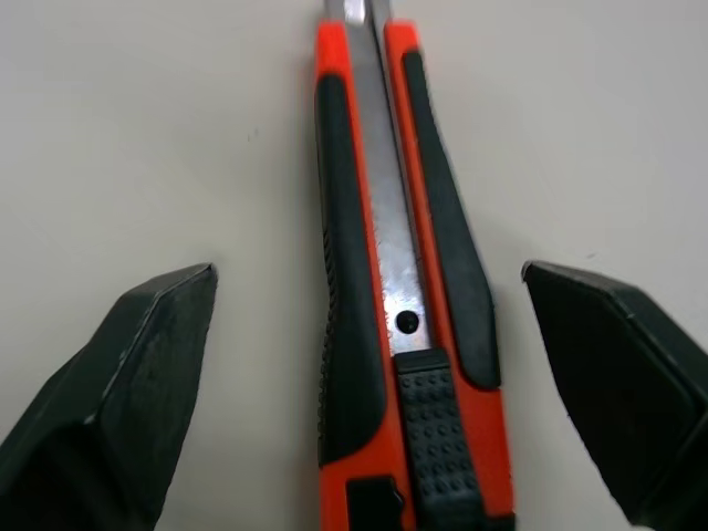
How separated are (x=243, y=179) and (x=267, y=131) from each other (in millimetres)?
16

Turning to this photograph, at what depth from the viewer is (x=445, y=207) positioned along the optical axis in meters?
0.098

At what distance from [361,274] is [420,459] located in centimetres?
3.6

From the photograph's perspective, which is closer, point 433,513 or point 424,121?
point 433,513

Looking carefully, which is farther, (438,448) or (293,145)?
(293,145)

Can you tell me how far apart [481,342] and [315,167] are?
63 millimetres

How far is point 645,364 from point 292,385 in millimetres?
68

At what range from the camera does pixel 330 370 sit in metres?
0.084

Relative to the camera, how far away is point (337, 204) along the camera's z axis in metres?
0.097

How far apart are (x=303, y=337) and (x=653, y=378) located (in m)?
0.068

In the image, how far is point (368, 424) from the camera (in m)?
0.078

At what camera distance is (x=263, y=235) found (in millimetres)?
111

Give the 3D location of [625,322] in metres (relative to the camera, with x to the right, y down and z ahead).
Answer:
(0.041, 0.009, 0.065)

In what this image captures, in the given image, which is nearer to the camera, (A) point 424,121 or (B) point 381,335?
(B) point 381,335

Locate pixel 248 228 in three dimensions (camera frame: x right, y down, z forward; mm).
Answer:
(-27, -9, 111)

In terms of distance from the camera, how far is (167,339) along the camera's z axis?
0.071m

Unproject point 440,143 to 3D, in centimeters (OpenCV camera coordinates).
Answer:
(2.1, -2.9, 10.4)

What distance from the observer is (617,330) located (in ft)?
0.218

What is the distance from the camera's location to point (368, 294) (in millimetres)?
88

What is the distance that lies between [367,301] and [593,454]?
4.9cm

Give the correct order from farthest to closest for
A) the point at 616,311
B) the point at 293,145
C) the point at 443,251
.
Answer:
the point at 293,145 > the point at 443,251 > the point at 616,311

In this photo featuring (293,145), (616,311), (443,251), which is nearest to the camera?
(616,311)

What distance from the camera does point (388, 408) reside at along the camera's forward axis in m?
0.079
